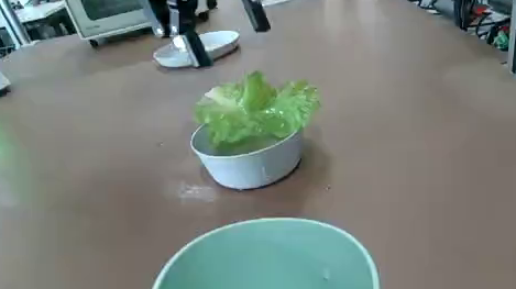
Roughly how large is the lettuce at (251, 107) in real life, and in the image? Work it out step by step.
Real size: about 14.4 cm
Opposite edges: (194, 115), (319, 98)
Size in the image = sqrt((319 - 194)^2 + (115 - 98)^2) = 126 px
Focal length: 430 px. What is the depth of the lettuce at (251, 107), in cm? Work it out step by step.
Depth = focal length * real size / size in the image = 430 * 14.4 / 126 = 49.1 cm
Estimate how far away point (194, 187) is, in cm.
45.8
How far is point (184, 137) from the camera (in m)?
0.57
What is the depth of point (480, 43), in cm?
65.6
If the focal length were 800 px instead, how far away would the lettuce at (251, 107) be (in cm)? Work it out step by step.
Depth = focal length * real size / size in the image = 800 * 14.4 / 126 = 91.4 cm
